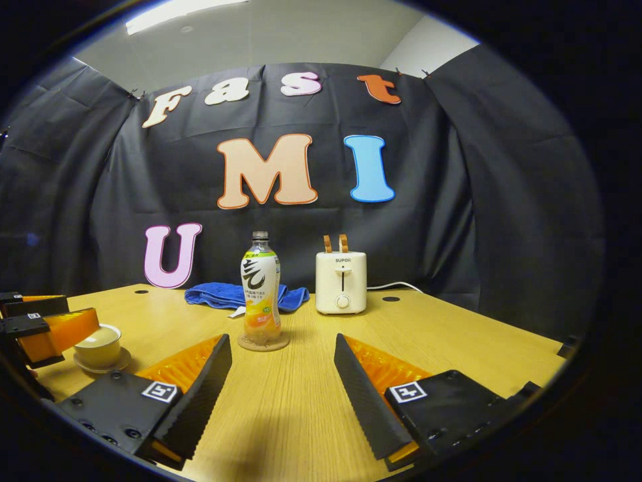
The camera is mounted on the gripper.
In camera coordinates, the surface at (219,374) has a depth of 94 millimeters.
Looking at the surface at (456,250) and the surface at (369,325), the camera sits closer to the surface at (369,325).
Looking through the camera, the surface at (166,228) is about 737 millimeters away.
